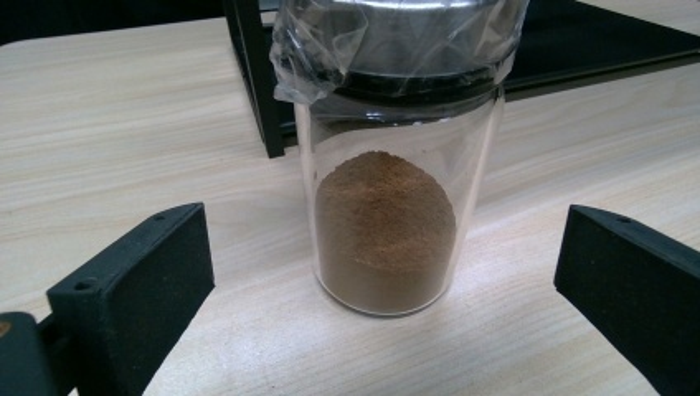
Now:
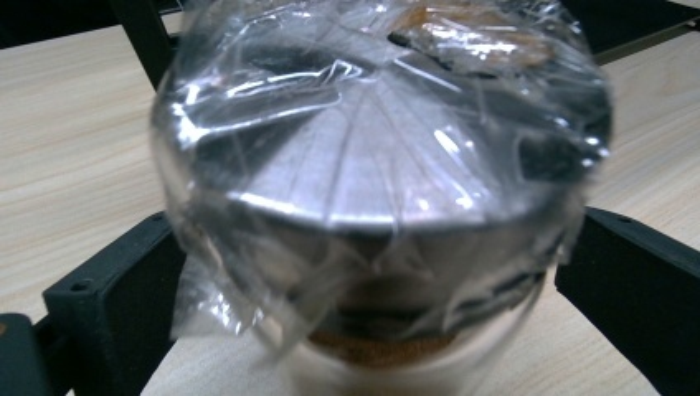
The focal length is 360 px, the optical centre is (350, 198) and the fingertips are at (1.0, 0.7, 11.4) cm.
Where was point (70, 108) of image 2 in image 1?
[155, 74]
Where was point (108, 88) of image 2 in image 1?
[187, 63]
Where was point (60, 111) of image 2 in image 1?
[146, 76]
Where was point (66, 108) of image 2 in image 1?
[152, 74]
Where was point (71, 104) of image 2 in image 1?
[156, 72]
